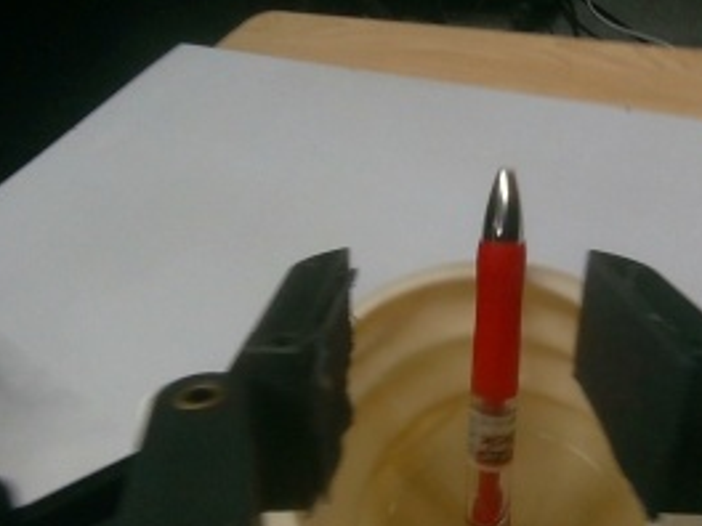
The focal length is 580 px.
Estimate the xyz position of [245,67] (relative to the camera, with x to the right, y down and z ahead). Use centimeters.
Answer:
(-8.2, -15.6, 47.1)

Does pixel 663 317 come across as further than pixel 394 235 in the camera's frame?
No

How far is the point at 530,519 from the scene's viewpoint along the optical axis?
0.185 meters

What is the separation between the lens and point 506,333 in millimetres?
132

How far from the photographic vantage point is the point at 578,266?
9.95 inches

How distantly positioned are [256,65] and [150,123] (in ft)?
0.307

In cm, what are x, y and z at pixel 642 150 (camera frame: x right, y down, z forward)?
(15.2, -5.9, 28.7)

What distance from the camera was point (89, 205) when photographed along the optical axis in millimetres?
402

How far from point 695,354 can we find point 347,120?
1.102 ft

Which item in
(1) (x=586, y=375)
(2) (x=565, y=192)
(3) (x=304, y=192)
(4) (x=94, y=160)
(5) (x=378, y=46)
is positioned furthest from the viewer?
(5) (x=378, y=46)

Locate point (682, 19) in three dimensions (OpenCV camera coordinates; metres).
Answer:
(0.833, -0.613, 1.373)

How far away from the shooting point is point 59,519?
0.064 meters

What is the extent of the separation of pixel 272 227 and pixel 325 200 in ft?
0.110

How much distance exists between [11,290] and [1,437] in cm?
10.5

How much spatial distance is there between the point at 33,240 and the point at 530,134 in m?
0.320

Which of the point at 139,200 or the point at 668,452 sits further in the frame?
the point at 139,200

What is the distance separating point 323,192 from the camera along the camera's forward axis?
1.121 ft

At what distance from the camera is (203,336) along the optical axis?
0.969ft

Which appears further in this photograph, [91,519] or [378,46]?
[378,46]

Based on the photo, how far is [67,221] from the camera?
39.7 centimetres

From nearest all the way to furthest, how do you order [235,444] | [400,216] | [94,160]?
[235,444] < [400,216] < [94,160]

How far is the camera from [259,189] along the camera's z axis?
0.360 metres

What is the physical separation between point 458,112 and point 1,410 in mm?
295
